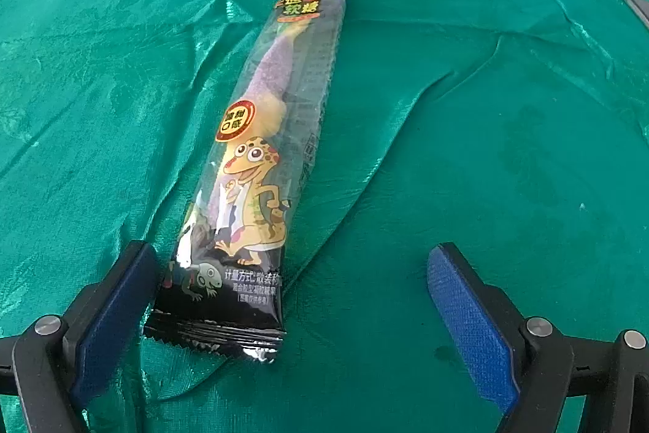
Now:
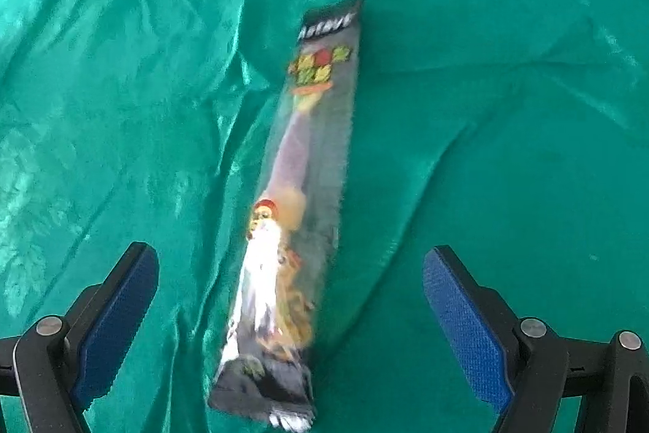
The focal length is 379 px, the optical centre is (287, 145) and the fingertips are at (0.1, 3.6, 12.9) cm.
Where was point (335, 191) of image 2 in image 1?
[316, 103]
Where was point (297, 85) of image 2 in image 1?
[284, 15]
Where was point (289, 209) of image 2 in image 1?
[267, 112]
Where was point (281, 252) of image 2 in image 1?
[257, 145]
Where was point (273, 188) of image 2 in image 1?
[251, 93]
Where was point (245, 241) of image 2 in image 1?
[212, 148]
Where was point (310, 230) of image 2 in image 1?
[289, 134]
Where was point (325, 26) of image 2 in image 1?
out of view
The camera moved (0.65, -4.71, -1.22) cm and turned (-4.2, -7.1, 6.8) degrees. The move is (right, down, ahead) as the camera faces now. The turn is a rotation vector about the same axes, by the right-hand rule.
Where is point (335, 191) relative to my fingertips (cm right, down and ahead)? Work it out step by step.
Match in image 1: (316, 103)
Lens distortion: small
Corrected for the turn = (316, 103) rotated by (4.2, 7.1, -6.8) degrees = (357, 68)
Shift in y = 68 - 191 = -123 px
Pixels from centre = 68 - 145 = -77 px
Depth = (focal length * move down - pixels from centre * move ahead) / shift = (379 * (-4.71) - (-77) * (-1.22)) / (-123) = (-1785.09 - 93.94) / (-123) = -1879.03 / (-123) = 15.3 cm
Right of the camera = (x - centre x) * depth / focal length = (335 - 287) * 15.3 / 379 = 1.9 cm
Down from the camera = (y - centre y) * depth / focal length = (191 - 145) * 15.3 / 379 = 1.9 cm
From the fingertips = (right, down, depth) - fingertips = (1.9, 1.9, 15.3) - (0.1, 3.6, 12.9) = (1.8, -1.7, 2.4) cm
Between the fingers? no
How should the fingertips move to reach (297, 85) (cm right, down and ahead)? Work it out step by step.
Match in image 1: (284, 15)
Lens distortion: small
Corrected for the turn = (284, 15) rotated by (4.2, 7.1, -6.8) degrees = (314, -19)
Shift in y = -19 - 85 = -104 px
Pixels from centre = -19 - 145 = -164 px
Depth = (focal length * move down - pixels from centre * move ahead) / shift = (379 * (-4.71) - (-164) * (-1.22)) / (-104) = (-1785.09 - 200.08) / (-104) = -1985.17 / (-104) = 19.1 cm
Right of the camera = (x - centre x) * depth / focal length = (297 - 287) * 19.1 / 379 = 0.5 cm
Down from the camera = (y - centre y) * depth / focal length = (85 - 145) * 19.1 / 379 = -3.0 cm
From the fingertips = (right, down, depth) - fingertips = (0.5, -3.0, 19.1) - (0.1, 3.6, 12.9) = (0.4, -6.6, 6.2) cm
Between the fingers? no
